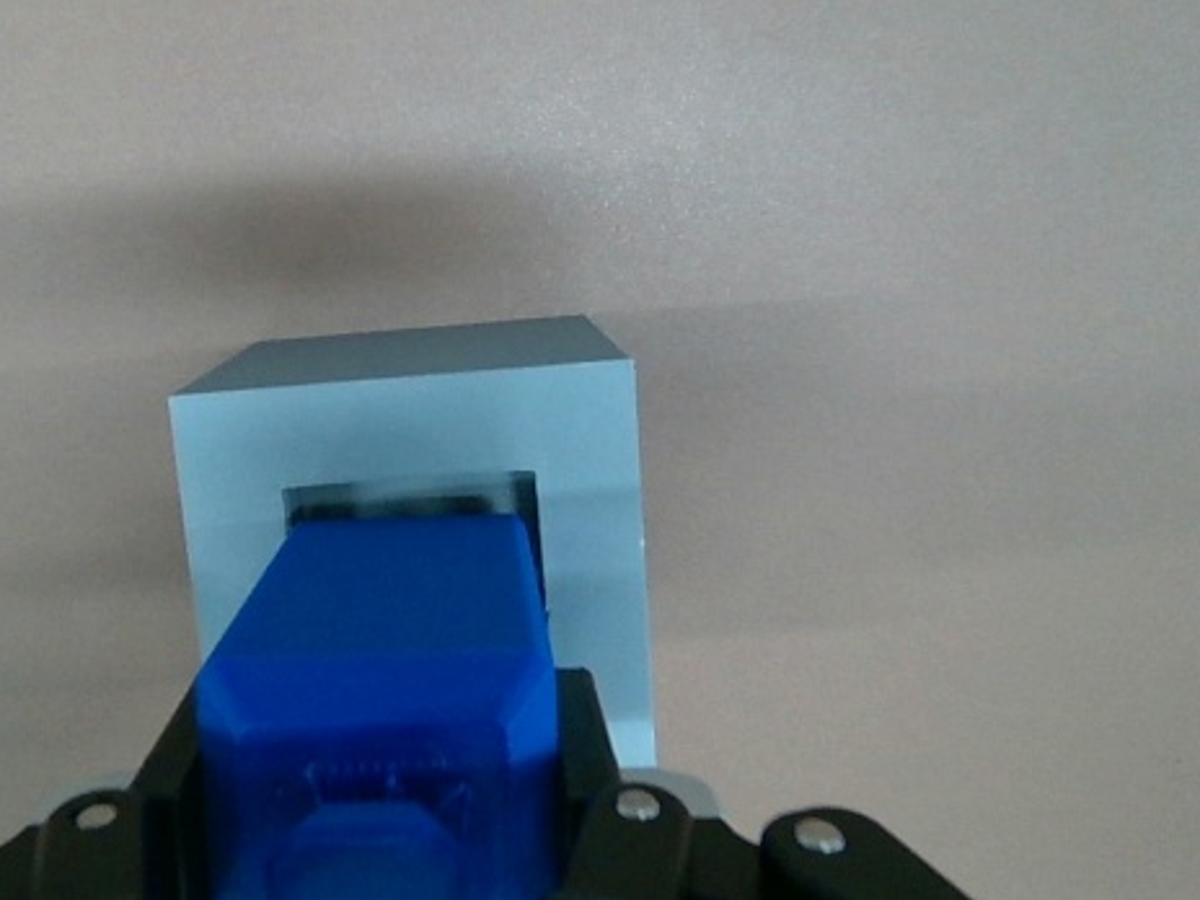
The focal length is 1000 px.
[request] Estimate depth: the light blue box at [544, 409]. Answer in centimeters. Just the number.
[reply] 19.5
